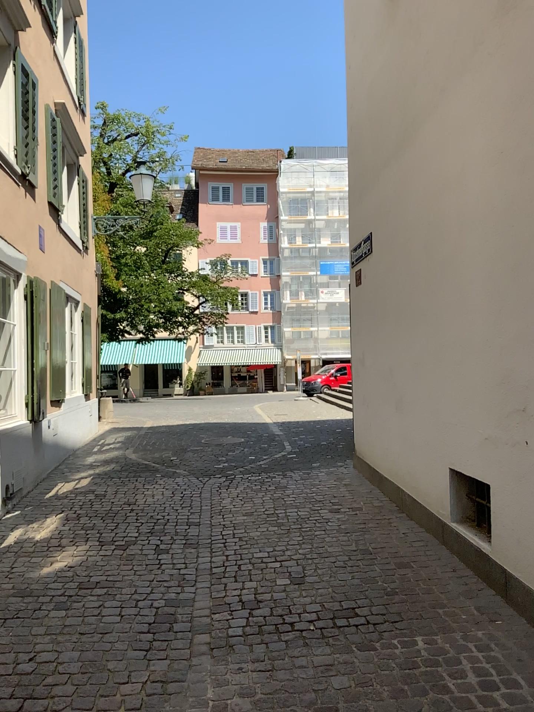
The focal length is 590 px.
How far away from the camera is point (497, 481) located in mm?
3318

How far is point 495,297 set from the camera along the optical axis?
334 cm

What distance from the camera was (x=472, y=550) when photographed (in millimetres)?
3791

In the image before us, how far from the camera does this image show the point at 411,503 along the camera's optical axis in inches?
194

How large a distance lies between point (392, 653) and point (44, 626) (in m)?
1.80

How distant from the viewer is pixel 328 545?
4.28m

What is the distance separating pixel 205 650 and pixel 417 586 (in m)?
1.33

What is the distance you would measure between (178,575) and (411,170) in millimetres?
3441

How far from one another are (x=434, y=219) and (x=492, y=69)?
1.13 metres

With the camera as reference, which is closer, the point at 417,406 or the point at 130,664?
the point at 130,664

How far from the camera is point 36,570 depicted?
3.93 metres

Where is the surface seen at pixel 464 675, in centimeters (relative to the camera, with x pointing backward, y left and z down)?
(-257, -85, 139)

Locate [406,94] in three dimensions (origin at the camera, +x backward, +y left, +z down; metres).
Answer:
(-4.72, -1.10, -2.06)

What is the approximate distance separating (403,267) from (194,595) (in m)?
3.02

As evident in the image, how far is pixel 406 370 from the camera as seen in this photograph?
4.97 meters

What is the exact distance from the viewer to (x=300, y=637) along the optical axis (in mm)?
2973

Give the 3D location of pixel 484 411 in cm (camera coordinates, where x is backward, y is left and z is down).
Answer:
(-351, -127, 34)

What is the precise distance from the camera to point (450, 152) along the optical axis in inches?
153

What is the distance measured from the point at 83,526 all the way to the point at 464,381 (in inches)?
129
